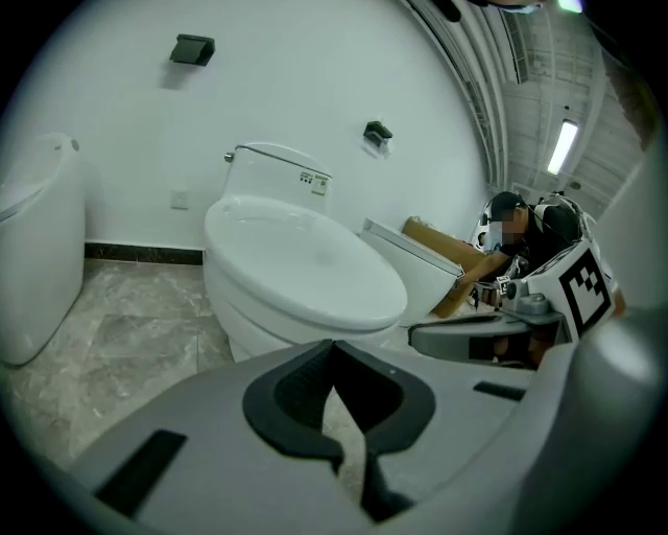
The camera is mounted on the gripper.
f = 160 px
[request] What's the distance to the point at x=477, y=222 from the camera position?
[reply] 348.3 centimeters.
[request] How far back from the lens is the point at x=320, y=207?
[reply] 59.0 centimeters.
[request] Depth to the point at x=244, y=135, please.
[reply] 56.4 centimeters.
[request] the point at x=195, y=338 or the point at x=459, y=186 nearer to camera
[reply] The point at x=195, y=338.
